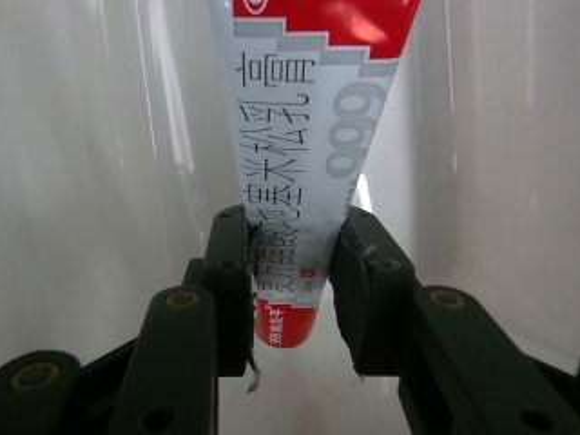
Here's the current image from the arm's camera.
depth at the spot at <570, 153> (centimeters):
20.8
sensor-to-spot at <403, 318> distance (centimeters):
7.9
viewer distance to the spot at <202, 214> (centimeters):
20.8
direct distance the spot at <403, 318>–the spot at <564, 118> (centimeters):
18.4
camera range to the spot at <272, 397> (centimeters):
21.6
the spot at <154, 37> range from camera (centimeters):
19.6
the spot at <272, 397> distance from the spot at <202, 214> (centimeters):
10.8
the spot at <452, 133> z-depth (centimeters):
20.8
